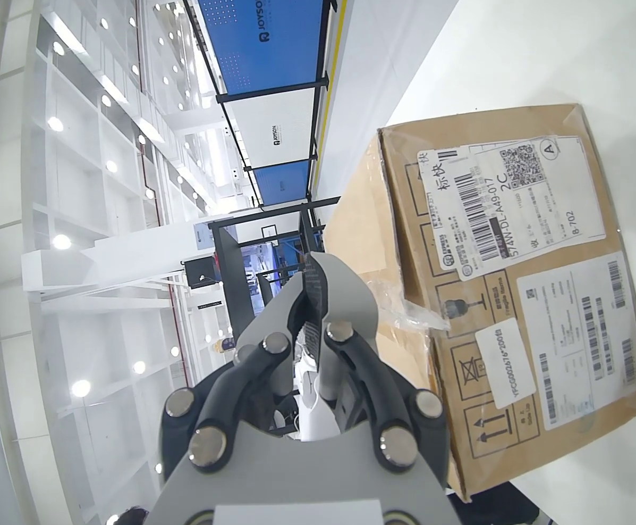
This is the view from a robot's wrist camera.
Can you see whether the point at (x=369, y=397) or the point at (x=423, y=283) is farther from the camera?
the point at (x=423, y=283)

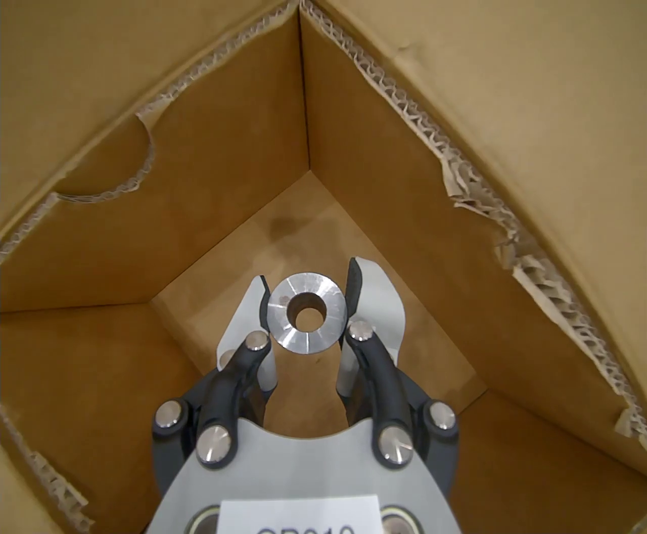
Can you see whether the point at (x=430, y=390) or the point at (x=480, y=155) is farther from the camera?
the point at (x=430, y=390)

